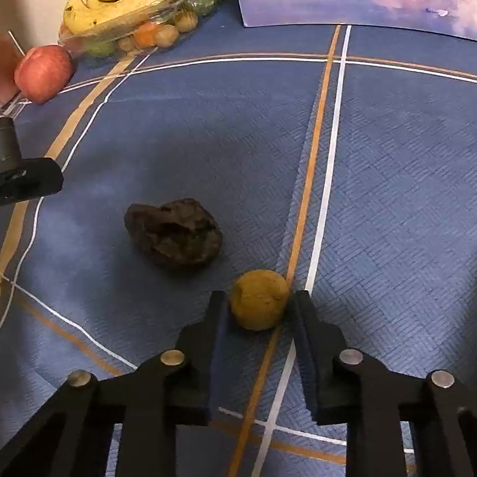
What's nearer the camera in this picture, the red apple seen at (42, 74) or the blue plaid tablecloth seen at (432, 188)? the blue plaid tablecloth
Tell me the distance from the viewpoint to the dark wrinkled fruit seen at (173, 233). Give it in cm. 12.3 cm
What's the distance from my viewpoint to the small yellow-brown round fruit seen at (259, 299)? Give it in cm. 11.4 cm
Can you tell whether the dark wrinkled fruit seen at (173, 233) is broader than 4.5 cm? no
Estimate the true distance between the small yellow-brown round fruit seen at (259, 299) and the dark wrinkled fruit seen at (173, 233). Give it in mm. 44 mm
